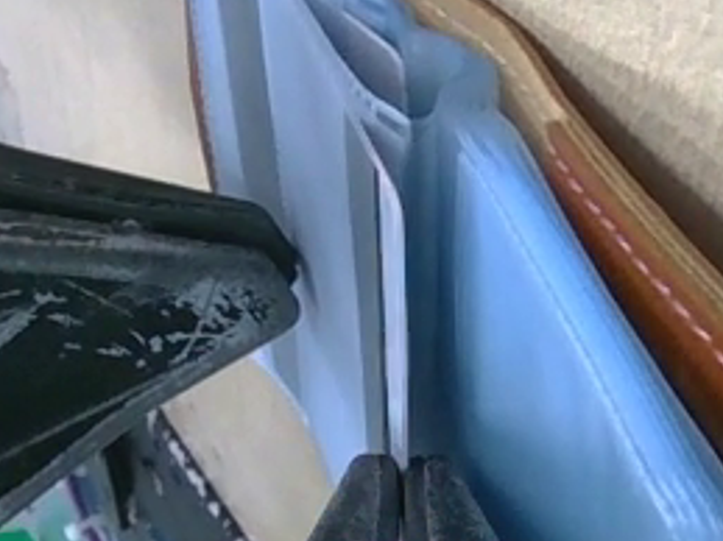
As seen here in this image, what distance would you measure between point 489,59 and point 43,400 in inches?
3.45

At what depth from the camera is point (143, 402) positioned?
0.178 metres

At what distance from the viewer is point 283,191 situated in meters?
0.173

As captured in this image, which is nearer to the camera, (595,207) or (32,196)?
(595,207)

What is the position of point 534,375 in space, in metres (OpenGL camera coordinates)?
(0.017, -0.010, -0.114)

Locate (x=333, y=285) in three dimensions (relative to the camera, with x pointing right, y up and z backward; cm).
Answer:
(-0.4, -0.2, -16.1)

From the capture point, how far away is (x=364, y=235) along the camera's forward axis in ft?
0.471

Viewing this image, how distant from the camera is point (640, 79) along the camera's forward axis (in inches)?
4.36

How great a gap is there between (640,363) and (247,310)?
8.3 cm

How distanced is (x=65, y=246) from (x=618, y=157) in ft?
0.255

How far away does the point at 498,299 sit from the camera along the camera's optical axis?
11.9 cm

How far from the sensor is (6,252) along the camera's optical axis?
15.9 cm

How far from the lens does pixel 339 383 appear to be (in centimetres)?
16.7

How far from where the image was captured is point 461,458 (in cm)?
13.6

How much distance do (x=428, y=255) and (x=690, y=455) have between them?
0.150 ft

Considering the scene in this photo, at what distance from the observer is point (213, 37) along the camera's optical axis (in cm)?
18.1

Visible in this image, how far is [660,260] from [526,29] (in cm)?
3.4

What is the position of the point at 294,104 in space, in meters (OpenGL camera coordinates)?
(-0.008, 0.021, -0.160)

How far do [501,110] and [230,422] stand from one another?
0.186m
